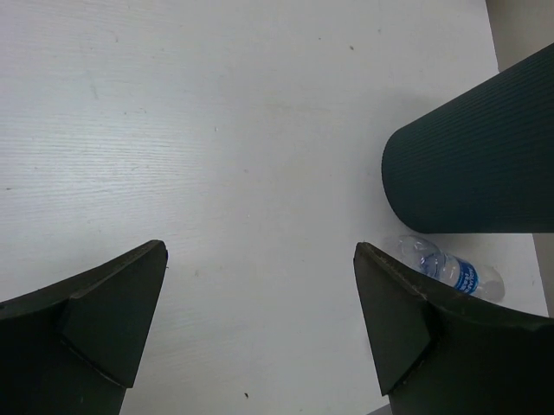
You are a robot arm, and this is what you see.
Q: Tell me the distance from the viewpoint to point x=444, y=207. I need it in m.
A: I'd estimate 0.395 metres.
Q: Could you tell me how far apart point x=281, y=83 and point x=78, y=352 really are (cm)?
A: About 38.3 centimetres apart.
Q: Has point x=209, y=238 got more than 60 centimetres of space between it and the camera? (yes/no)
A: no
